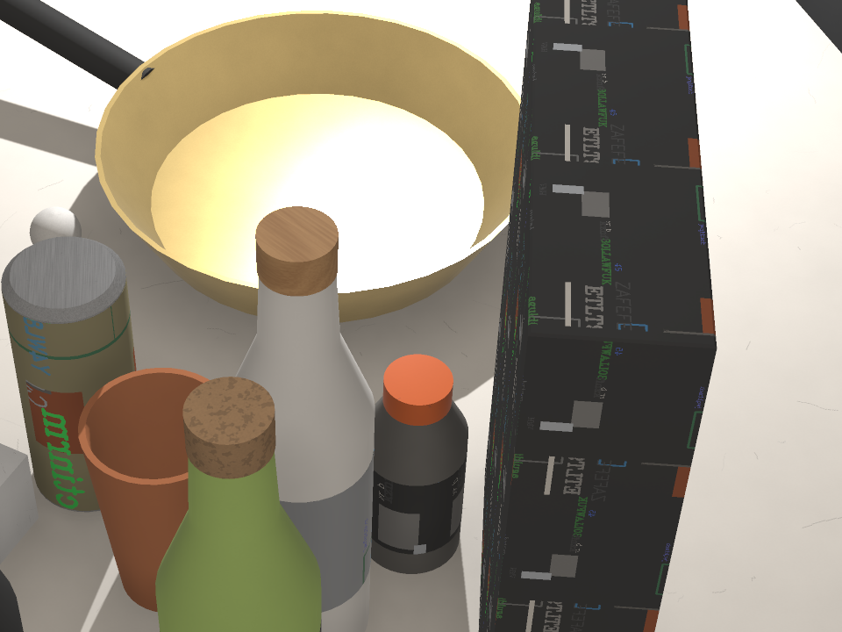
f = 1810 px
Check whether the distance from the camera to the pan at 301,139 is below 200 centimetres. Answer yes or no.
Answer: Yes.
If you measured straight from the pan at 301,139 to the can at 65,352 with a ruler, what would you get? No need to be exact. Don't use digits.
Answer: Thirty-one centimetres.
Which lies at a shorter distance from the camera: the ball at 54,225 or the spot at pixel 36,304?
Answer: The spot at pixel 36,304.
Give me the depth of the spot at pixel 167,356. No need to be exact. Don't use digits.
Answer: Ninety-two centimetres.
